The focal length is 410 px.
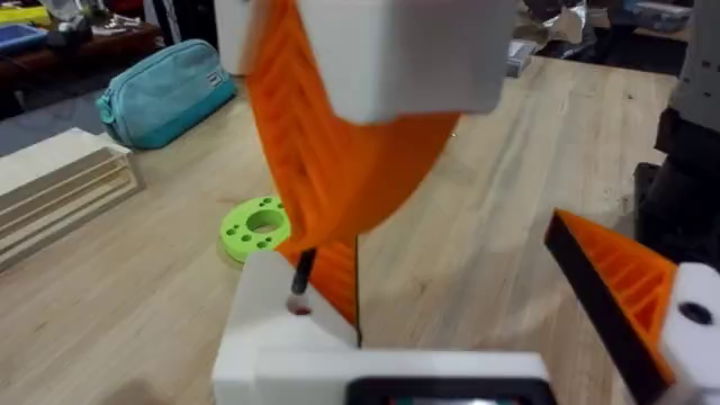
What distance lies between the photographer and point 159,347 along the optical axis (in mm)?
325

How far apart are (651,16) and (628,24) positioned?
73mm

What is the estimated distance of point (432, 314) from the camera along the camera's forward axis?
1.149 feet

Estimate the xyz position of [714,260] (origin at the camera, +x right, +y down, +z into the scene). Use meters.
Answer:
(0.322, 0.048, 0.368)

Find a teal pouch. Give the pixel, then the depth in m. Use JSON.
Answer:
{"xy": [162, 84], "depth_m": 0.575}

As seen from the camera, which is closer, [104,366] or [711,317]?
[711,317]

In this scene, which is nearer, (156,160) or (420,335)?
(420,335)

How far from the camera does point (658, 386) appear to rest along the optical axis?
8.9 cm

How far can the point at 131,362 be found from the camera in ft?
1.03

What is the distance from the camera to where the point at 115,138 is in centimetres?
55.6

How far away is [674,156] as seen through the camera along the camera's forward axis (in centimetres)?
37.3

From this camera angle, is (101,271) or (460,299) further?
(101,271)

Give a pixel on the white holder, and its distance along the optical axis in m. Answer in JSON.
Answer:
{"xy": [281, 327], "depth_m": 0.148}

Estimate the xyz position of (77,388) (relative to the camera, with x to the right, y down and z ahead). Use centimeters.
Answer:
(-20.4, 13.3, 29.9)

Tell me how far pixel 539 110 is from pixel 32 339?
0.70 m

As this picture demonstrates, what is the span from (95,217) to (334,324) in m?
0.41

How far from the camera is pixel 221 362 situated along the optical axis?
117mm

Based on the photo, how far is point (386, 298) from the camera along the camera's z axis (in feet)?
1.19

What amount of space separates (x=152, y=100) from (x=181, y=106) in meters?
0.04
